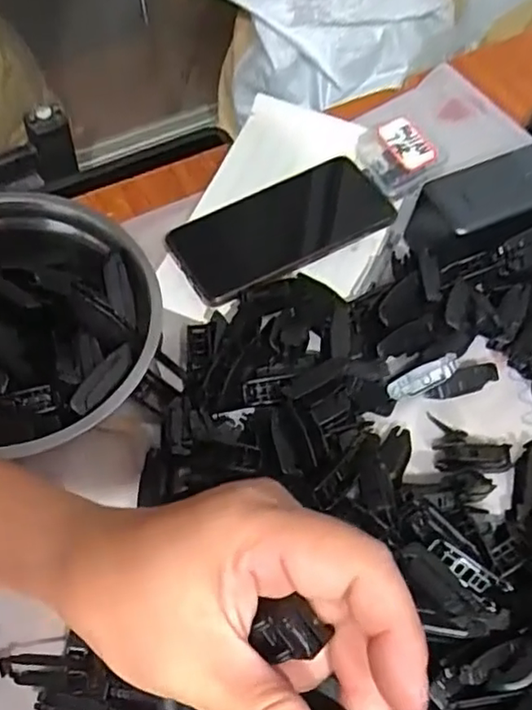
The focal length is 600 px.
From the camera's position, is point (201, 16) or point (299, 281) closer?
point (299, 281)

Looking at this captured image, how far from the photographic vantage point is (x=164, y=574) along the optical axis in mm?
162

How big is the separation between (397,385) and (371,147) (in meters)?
0.223

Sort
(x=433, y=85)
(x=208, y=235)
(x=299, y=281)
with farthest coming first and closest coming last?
(x=433, y=85) → (x=208, y=235) → (x=299, y=281)

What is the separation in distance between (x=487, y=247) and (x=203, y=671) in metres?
0.404

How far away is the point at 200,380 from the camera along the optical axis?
418 millimetres

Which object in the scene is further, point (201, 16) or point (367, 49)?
point (201, 16)

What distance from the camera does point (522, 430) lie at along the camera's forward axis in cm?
43.8

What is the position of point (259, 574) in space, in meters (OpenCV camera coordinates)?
(-0.002, 0.059, 0.152)

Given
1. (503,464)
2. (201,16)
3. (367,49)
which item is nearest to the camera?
(503,464)

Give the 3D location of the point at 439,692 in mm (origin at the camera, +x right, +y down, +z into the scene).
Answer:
(93, 180, 300)

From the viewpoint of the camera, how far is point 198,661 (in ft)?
0.495

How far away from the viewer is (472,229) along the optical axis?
18.69 inches

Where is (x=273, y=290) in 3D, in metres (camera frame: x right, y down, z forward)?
(0.002, -0.038, 0.458)

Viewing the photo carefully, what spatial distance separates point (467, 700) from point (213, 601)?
223 millimetres

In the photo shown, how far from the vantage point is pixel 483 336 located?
1.541 ft

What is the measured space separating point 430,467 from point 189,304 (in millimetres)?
217

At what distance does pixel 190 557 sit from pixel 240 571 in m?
0.017

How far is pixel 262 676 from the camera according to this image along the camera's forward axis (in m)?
0.152

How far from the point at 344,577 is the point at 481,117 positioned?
0.522 meters

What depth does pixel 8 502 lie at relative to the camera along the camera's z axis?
0.713 feet

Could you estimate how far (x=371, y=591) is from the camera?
0.479ft

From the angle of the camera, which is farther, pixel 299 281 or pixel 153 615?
pixel 299 281
